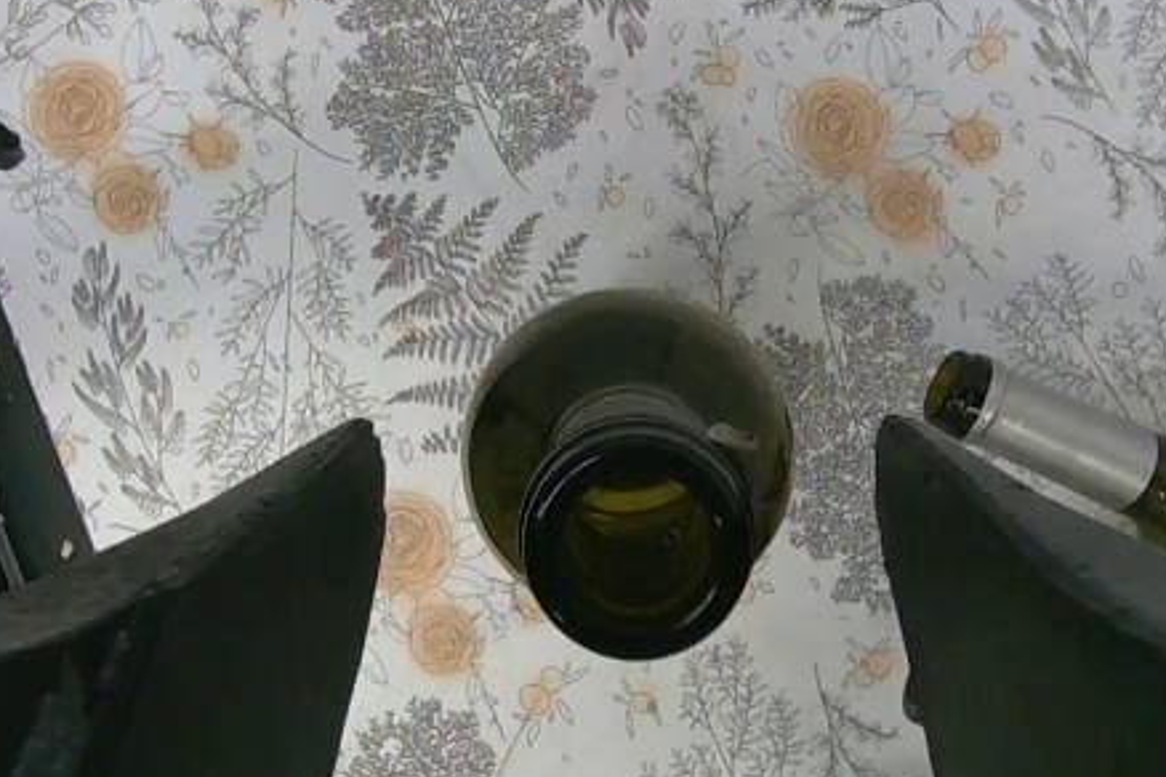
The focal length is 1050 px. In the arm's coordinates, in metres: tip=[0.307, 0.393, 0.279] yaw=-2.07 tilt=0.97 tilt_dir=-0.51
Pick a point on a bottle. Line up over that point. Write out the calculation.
Bottle: pixel (629, 421)
Spot straight below the gripper: (623, 447)
Offset right in the picture ≈ 0.000 m
Offset up in the picture ≈ 0.004 m
Picture right, in the arm's axes = (cos(yaw), sin(yaw)) = (cos(-2.07), sin(-2.07)) = (-0.479, -0.878)
Picture up, in the arm's axes = (-sin(yaw), cos(yaw)) = (0.878, -0.479)
Move = offset right · picture right + offset up · picture up = 0.000 · (-0.479, -0.878) + 0.004 · (0.878, -0.479) = (0.004, -0.002) m
Target = tip + move = (0.307, 0.393) + (0.004, -0.002) = (0.311, 0.391) m
Distance to move = √(0.004² + (-0.002)²) = 0.004 m
Lined up before the move (within 0.02 m)? 0.004 < 0.02, so yes
